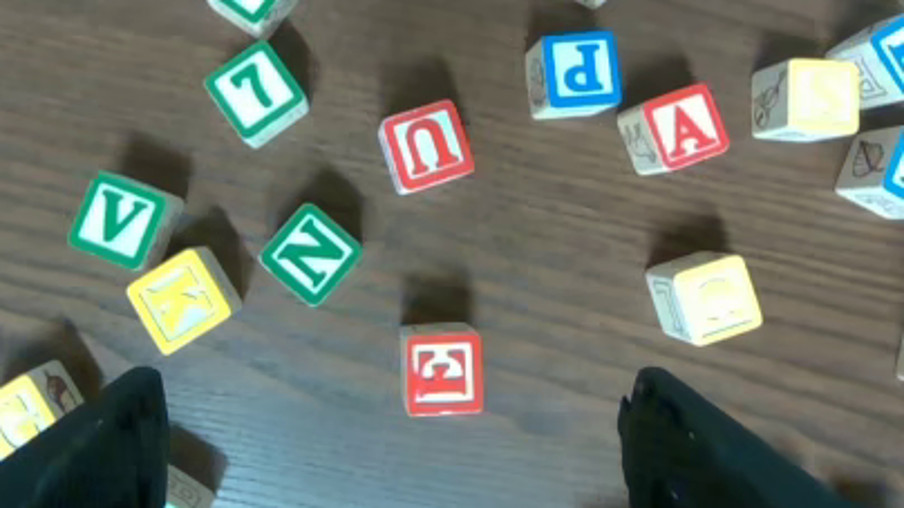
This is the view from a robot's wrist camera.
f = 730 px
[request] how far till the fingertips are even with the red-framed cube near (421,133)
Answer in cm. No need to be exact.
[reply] Close to 19 cm.
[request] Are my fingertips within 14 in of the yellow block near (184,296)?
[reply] yes
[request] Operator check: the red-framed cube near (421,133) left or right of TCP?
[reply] Right.
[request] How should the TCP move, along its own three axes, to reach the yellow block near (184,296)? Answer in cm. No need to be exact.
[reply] It's 8 cm left, 10 cm down and 15 cm forward in the gripper's frame.
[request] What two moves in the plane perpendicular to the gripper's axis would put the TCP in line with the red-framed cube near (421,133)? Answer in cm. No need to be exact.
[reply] It's 1 cm right and 5 cm down.
